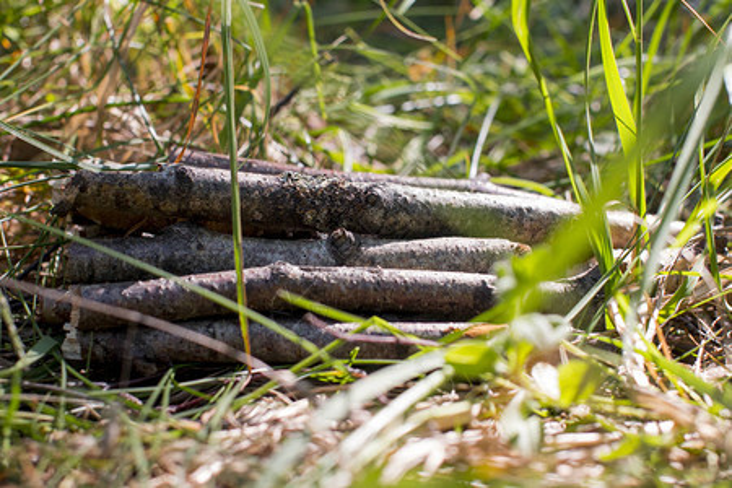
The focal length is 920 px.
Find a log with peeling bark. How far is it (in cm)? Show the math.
Pixel: (318, 205)
Endpoints: (59, 196), (635, 225)
Apparent size = √((635 − 59)² + (225 − 196)²) = 577 px
Actual size ≈ 30.5 cm
Distance from the camera = focal length × actual size / apparent size = 920 × 30.5 / 577 = 48.6 cm
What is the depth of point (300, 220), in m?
0.492
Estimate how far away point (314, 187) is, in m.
0.488
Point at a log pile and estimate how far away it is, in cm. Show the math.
Pixel: (295, 251)
Endpoints: (65, 265), (631, 231)
Apparent size = √((631 − 65)² + (265 − 231)²) = 567 px
Actual size ≈ 29.5 cm
Distance from the camera = focal length × actual size / apparent size = 920 × 29.5 / 567 = 47.9 cm
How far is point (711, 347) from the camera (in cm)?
48.4
